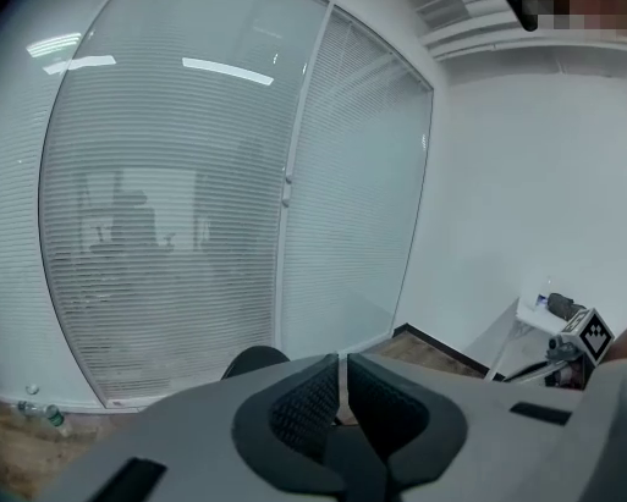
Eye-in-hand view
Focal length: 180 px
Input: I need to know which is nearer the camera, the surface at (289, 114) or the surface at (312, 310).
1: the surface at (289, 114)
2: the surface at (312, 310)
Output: 1: the surface at (289, 114)
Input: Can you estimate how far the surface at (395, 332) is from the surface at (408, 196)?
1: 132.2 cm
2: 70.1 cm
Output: 1: 132.2 cm
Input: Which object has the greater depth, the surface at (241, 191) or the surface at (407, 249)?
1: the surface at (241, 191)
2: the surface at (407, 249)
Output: 2: the surface at (407, 249)
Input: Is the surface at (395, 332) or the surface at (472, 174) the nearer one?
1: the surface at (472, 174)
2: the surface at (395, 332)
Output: 1: the surface at (472, 174)
